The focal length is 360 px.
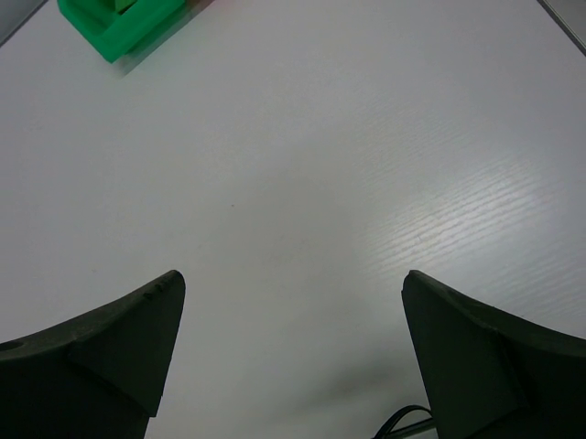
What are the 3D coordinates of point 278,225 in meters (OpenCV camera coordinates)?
(-0.017, 0.003, 0.337)

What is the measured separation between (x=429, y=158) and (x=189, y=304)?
0.866 ft

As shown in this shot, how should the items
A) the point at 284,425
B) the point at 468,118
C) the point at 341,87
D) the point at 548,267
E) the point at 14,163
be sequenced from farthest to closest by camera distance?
the point at 14,163
the point at 341,87
the point at 284,425
the point at 468,118
the point at 548,267

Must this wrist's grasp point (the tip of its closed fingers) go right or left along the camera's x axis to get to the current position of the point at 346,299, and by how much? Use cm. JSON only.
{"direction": "right", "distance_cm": 4.3}

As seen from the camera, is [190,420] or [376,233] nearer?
[376,233]

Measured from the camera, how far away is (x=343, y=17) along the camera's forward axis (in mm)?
343

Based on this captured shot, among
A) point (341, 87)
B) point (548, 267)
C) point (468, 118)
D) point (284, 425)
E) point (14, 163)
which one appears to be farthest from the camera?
point (14, 163)

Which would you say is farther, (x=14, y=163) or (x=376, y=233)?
(x=14, y=163)

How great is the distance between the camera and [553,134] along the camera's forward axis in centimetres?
26.2

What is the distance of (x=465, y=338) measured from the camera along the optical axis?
9.4 cm

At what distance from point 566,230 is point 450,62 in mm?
159

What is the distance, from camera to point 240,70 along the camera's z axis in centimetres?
38.0

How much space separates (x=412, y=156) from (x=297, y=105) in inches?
4.83

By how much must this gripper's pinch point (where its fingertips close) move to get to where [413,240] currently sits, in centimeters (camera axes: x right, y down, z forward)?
(9.5, -0.8, 14.0)

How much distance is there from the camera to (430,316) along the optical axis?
118mm

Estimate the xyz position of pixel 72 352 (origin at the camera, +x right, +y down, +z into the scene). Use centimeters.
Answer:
(-4.6, 2.7, 7.4)

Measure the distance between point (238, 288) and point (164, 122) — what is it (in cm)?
21.4

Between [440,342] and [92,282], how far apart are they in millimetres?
420

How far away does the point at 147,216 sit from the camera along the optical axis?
1.312 ft

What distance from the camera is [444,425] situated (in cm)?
10.8

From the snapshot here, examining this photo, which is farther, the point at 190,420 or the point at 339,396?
the point at 190,420

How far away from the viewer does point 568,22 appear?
0.889ft

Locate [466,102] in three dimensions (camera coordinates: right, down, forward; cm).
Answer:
(13.7, -9.6, 28.9)

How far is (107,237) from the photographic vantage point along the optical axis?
41.9 centimetres

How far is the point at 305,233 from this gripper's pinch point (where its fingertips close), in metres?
0.177

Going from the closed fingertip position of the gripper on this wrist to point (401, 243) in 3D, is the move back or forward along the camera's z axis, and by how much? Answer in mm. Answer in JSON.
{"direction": "forward", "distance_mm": 144}

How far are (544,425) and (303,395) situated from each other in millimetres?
265
